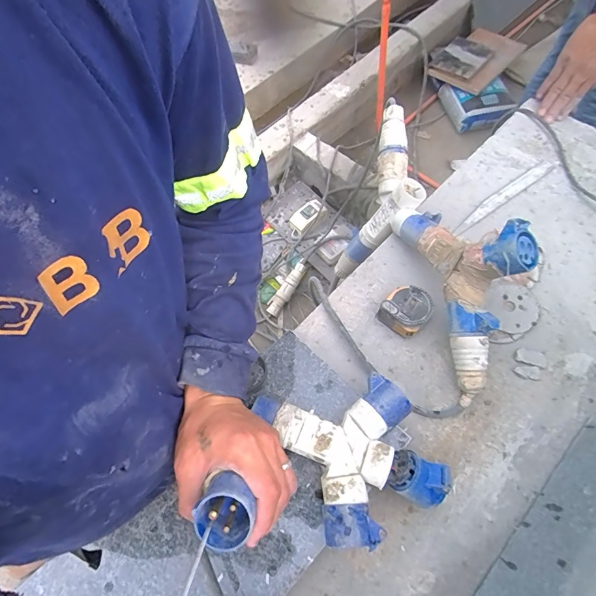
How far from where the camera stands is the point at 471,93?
1.55 m

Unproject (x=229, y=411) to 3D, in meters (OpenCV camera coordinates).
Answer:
(-0.060, 0.100, 0.336)

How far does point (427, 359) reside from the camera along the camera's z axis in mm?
557

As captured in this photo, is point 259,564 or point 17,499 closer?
point 17,499

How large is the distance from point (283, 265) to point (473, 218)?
87.8 centimetres

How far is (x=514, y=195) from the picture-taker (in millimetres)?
668

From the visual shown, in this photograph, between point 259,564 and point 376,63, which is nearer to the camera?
point 259,564

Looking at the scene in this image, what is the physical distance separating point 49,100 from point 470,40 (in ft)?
6.55

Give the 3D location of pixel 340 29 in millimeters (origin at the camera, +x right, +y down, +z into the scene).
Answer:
(211, -1326, 1875)

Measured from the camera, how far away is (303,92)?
1.87m

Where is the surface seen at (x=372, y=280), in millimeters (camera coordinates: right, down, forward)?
(122, -29, 623)

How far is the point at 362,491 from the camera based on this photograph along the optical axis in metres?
0.42

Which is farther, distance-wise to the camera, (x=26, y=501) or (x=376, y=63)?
(x=376, y=63)

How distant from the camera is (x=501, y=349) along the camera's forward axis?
0.55 meters

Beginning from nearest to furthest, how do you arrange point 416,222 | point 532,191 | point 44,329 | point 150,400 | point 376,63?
point 44,329
point 150,400
point 416,222
point 532,191
point 376,63

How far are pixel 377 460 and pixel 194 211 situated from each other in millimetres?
329

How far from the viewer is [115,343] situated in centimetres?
24.6

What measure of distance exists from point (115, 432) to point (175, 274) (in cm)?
12.2

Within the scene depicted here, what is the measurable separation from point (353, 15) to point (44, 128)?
2.16 metres

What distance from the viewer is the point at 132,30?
17.7 cm

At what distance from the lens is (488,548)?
451mm

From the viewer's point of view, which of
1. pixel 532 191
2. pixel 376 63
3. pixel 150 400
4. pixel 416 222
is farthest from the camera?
pixel 376 63

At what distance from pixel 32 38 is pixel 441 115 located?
180.1 cm
